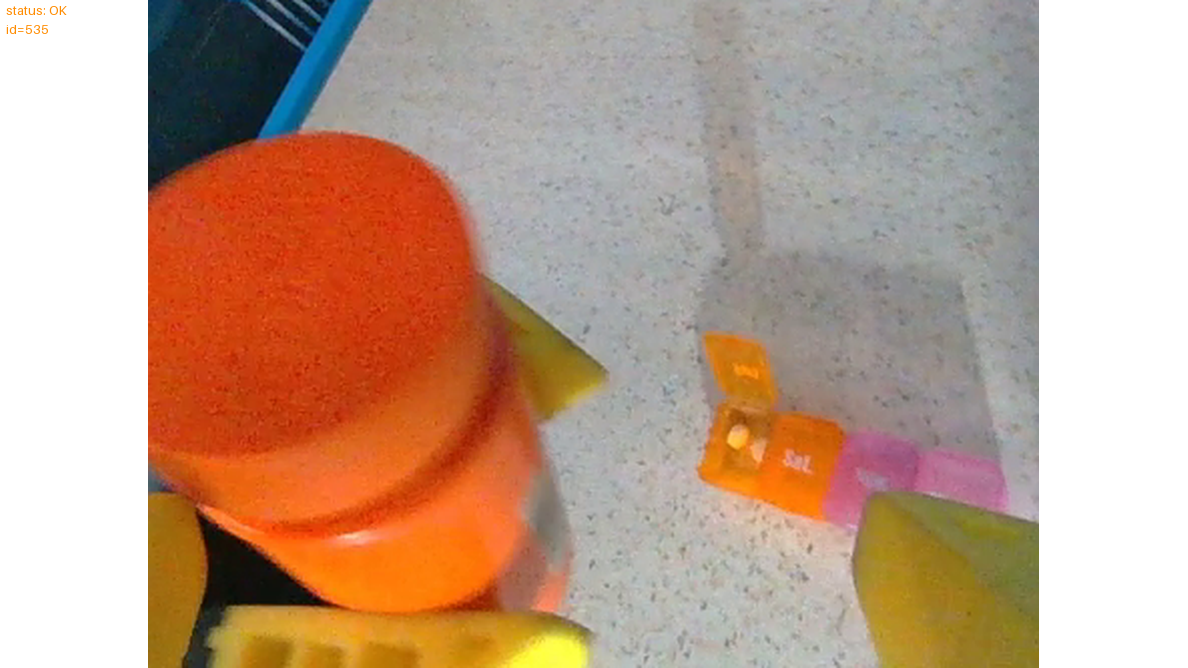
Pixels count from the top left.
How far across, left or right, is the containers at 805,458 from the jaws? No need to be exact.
12 centimeters right.
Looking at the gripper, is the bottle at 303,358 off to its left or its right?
Easy: left.
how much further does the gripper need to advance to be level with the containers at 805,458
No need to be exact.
Close to 18 centimeters.
